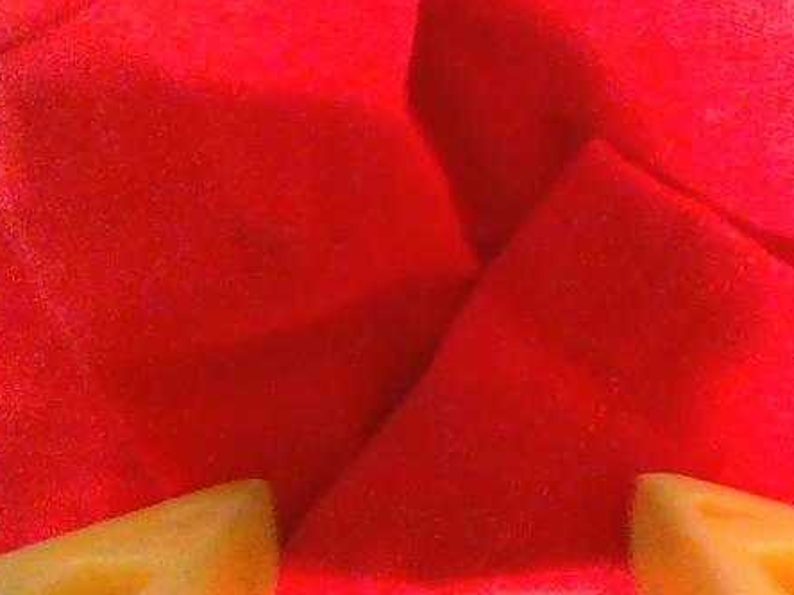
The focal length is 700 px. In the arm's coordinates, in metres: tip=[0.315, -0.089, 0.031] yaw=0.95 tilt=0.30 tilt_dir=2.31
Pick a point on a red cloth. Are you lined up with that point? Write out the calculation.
Red cloth: at (447, 179)
Where the gripper would land: (454, 507)
Gap right in the image ≈ -0.001 m
Gap up in the image ≈ 0.044 m
Image right, in the arm's axes = (cos(yaw), sin(yaw)) = (cos(0.95), sin(0.95)) = (0.582, 0.813)
Image up, in the arm's axes = (-sin(yaw), cos(yaw)) = (-0.813, 0.582)
Move = gap right · image right + gap up · image up = -0.001 · (0.582, 0.813) + 0.044 · (-0.813, 0.582) = (-0.036, 0.025) m
New position = tip + move = (0.315, -0.089) + (-0.036, 0.025) = (0.279, -0.064) m
Distance to move = √((-0.036)² + 0.025²) = 0.044 m
Lined up (within 0.02 m)? 0.044 ≥ 0.02, so no
